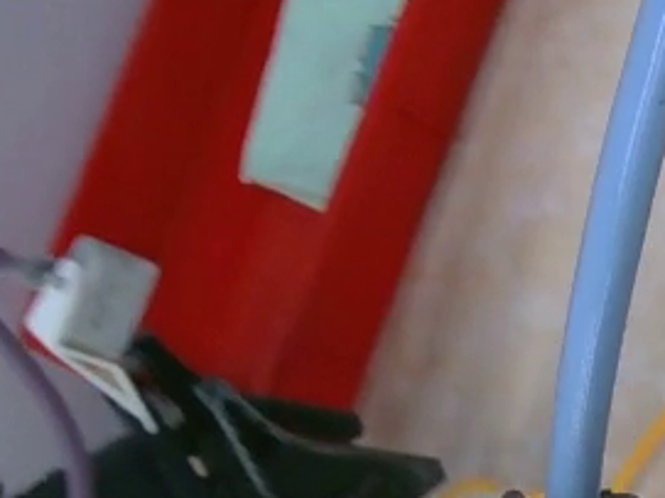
estimated depth of the spot at pixel (x=322, y=290)	62.0 centimeters
range to the spot at pixel (x=150, y=25)	84.1 centimeters
the spot at pixel (x=197, y=320) depth	80.6 centimeters
depth to the spot at pixel (x=359, y=305)	64.6 centimeters
front-most of the spot at pixel (x=96, y=195), the spot at pixel (x=538, y=430)	the spot at pixel (x=538, y=430)
3D distance between the spot at pixel (x=538, y=430) and the spot at pixel (x=150, y=25)	44.8 centimeters
depth at the spot at pixel (x=278, y=396)	60.9 centimeters
